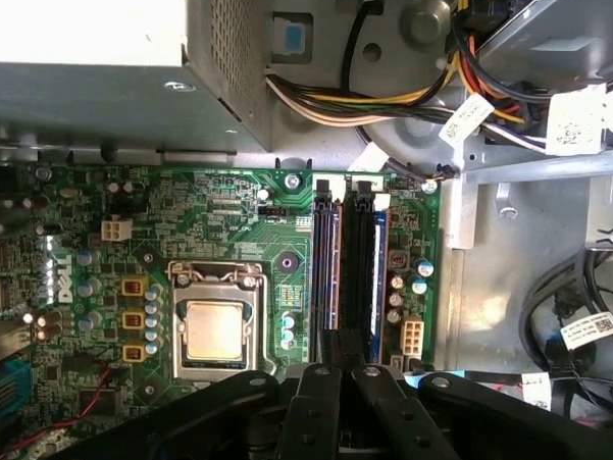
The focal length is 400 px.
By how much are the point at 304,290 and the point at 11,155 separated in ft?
0.563

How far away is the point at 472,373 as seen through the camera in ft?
0.700

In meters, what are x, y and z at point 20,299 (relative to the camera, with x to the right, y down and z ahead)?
(-0.157, 0.038, 0.220)

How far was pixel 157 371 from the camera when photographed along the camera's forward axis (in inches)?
8.73

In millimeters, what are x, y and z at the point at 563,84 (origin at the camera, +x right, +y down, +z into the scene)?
(129, -73, 201)

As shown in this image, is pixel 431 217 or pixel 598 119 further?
pixel 431 217

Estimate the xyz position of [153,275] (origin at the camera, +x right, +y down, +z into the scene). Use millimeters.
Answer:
(-83, 25, 217)

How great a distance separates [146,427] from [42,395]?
0.607 feet

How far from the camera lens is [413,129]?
222 mm

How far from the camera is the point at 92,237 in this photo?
0.695 feet

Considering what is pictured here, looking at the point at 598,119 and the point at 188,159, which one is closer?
the point at 598,119

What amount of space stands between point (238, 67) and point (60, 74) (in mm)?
53

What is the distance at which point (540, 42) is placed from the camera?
150mm

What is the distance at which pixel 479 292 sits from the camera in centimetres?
23.5

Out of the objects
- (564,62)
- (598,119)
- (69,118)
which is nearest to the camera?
(598,119)

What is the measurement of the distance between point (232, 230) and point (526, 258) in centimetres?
17.0

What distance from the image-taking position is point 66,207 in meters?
0.215

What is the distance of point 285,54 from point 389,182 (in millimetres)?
88

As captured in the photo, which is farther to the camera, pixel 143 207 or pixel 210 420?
pixel 143 207

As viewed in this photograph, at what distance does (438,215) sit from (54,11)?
187mm

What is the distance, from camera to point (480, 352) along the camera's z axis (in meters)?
0.238

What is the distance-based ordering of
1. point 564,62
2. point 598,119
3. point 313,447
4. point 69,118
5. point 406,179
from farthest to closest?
point 406,179 > point 564,62 > point 69,118 > point 598,119 > point 313,447

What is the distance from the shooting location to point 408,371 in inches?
8.20
